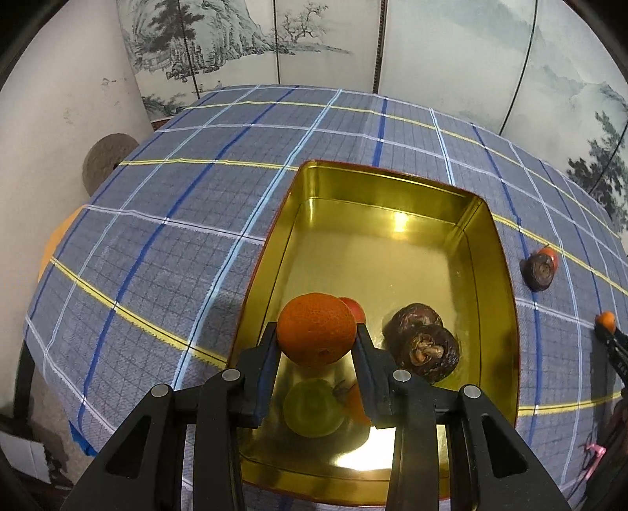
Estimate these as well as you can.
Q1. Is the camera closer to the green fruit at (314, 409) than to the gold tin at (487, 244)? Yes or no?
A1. Yes.

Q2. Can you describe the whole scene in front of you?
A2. A shiny gold tray holding a few fruits and a dark, wrinkled item sits on a table with a checked blue-grey cloth. Your black gripper is holding an orange fruit over the tray. A few more small items lie on the cloth to the right, and panels with a painted landscape stand behind the table.

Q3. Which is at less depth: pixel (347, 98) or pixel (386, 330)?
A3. Pixel (386, 330).

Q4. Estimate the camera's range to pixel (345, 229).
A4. 8.5 inches.

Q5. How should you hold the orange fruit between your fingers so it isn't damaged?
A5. Gently, without squeezing hard.

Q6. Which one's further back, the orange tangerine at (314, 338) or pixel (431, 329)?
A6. Pixel (431, 329).

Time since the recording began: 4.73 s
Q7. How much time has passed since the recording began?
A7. 4.73 s

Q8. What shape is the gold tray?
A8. It is rectangular with rounded corners.

